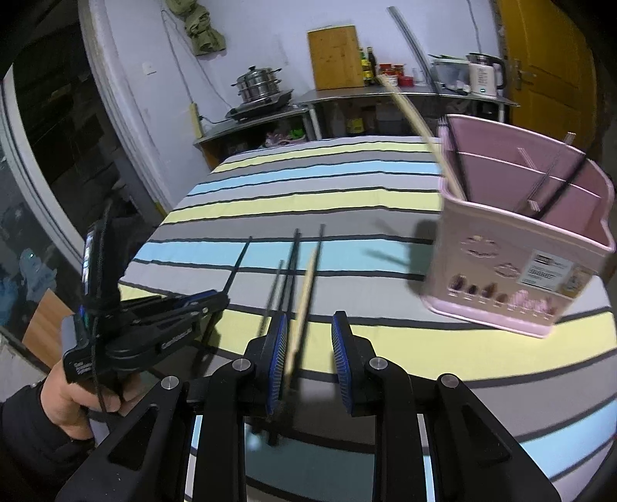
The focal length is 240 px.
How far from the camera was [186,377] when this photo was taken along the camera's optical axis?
191 mm

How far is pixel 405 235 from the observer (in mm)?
249

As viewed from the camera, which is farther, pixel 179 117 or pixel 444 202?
pixel 179 117

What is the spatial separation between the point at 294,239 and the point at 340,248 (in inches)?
2.40

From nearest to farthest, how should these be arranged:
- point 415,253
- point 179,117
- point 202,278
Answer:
1. point 415,253
2. point 202,278
3. point 179,117

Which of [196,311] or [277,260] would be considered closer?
[196,311]

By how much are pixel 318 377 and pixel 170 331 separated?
0.384 ft

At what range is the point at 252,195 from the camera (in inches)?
15.88

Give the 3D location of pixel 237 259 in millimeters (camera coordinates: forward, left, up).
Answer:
(294, 88, -1)

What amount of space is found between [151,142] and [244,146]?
0.60 metres

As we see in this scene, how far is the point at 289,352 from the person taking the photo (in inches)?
7.48

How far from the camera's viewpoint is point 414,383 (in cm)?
7.0

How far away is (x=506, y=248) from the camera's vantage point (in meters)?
0.11

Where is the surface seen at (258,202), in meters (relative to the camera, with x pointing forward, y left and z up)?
(0.378, 0.078, 0.092)

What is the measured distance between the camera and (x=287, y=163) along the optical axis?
47.1 cm

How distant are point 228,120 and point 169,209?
688 millimetres

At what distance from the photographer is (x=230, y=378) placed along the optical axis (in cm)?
7.1

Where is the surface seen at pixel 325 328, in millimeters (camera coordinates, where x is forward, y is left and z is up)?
(199, -16, -60)

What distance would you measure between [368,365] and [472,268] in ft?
0.37

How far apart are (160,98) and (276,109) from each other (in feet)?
2.22

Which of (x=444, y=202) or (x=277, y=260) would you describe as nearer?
(x=444, y=202)

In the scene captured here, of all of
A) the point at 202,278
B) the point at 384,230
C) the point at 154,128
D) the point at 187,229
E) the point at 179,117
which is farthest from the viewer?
the point at 179,117

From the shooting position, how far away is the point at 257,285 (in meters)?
0.26
